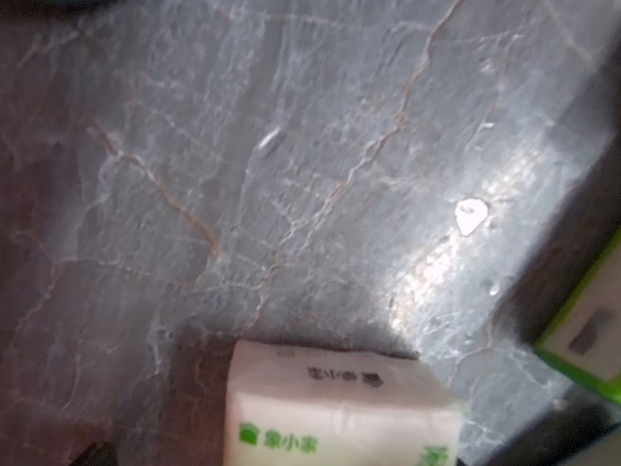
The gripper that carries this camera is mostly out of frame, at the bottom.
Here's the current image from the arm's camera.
[request] In the image, to point at the box at 344,427, up or down for the end effector?
[reply] Needs to go up.
[request] Sideways, where's the box at 344,427 compared to the fingertips? I need it in cm.
[reply] 1.6 cm to the right, approximately.
[request] How much distance separates the camera from the box at 344,427? I need it in cm.
[reply] It's 6.7 cm away.
